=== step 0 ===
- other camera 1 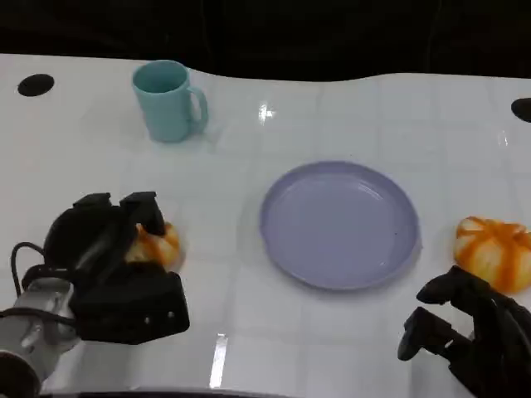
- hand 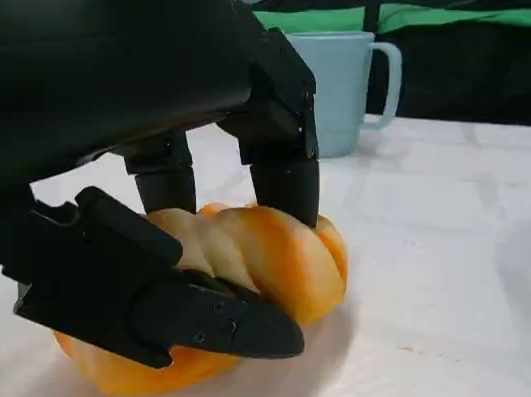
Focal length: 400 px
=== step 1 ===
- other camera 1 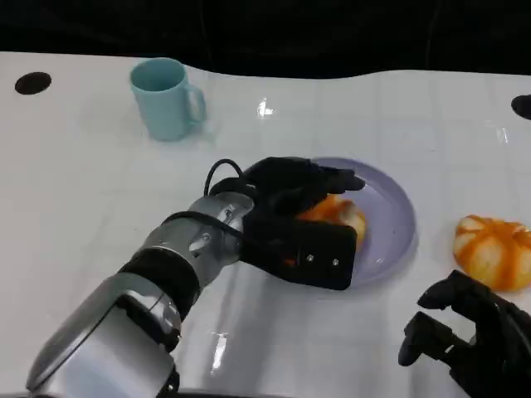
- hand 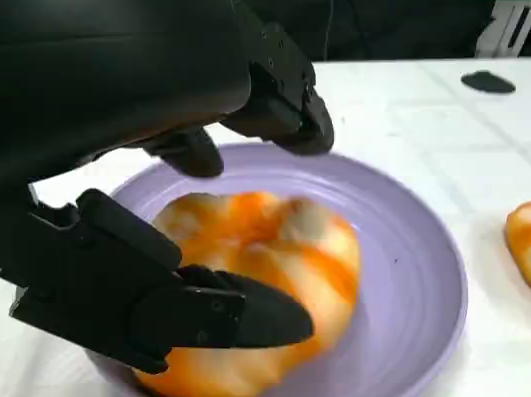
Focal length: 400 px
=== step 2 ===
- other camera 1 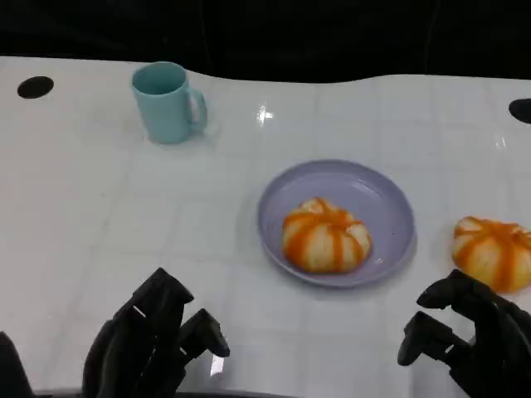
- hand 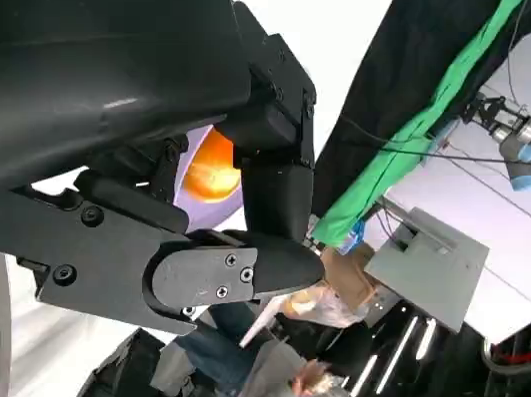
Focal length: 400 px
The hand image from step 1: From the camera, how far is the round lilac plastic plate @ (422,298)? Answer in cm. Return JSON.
{"estimate_cm": 20.1}
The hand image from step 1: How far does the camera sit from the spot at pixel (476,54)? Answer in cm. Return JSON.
{"estimate_cm": 66.6}
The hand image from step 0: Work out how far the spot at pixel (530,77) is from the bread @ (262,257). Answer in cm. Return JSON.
{"estimate_cm": 61.5}
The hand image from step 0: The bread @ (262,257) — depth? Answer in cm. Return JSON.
{"estimate_cm": 12.6}
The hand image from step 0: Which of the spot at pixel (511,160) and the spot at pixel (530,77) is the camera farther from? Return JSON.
{"estimate": "spot at pixel (530,77)"}
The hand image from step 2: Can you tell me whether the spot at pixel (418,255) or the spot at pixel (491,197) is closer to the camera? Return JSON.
{"estimate": "spot at pixel (418,255)"}
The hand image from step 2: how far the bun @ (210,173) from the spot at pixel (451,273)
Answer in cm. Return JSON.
{"estimate_cm": 132.3}
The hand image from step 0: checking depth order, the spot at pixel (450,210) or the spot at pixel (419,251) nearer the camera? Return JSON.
{"estimate": "spot at pixel (419,251)"}
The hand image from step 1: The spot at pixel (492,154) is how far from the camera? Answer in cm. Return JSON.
{"estimate_cm": 34.1}
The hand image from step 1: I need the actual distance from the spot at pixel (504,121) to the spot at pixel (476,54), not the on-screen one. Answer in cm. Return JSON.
{"estimate_cm": 33.9}
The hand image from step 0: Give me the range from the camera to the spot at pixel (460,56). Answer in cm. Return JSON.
{"estimate_cm": 59.8}
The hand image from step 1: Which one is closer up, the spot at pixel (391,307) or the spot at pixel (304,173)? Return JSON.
{"estimate": "spot at pixel (391,307)"}
